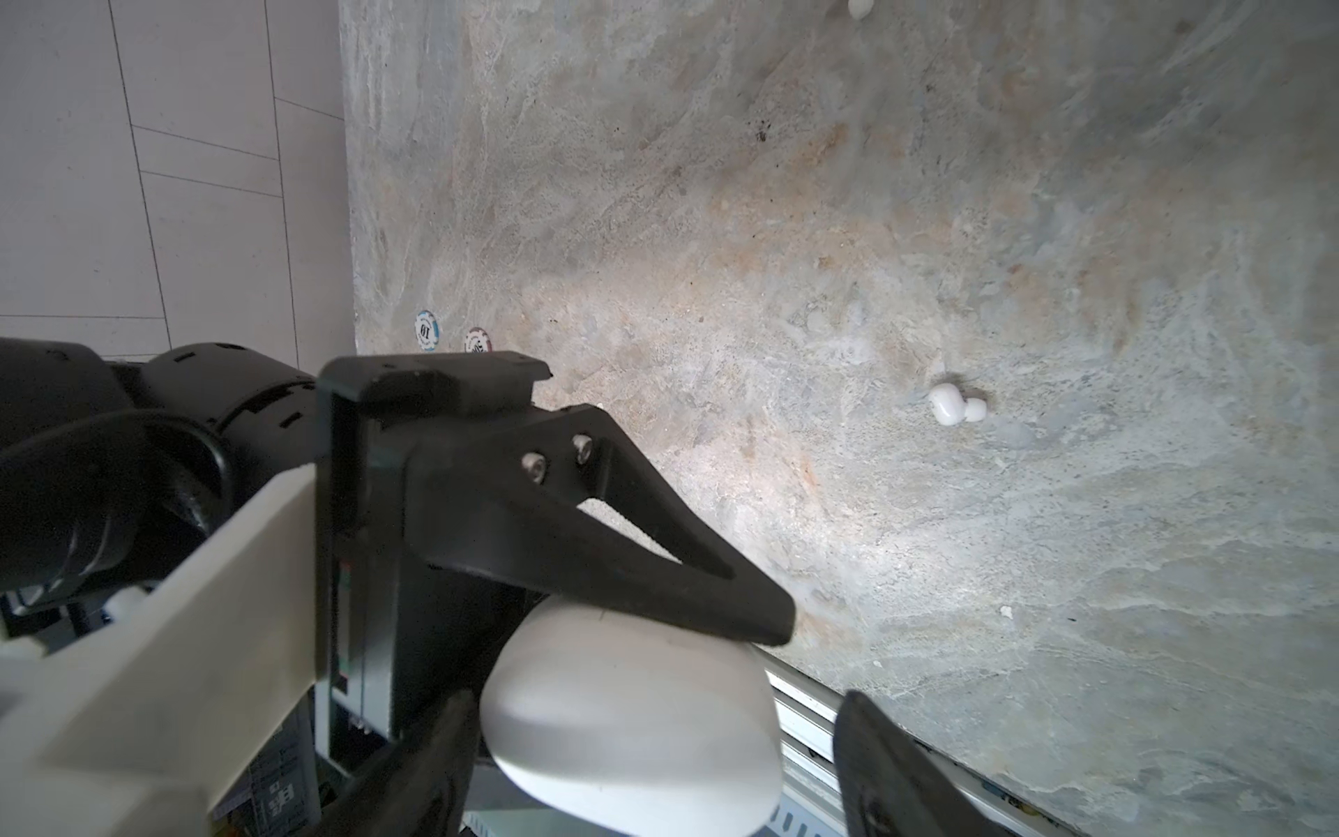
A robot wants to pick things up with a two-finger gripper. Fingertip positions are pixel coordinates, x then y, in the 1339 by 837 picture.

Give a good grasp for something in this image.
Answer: [[932, 437], [980, 371]]

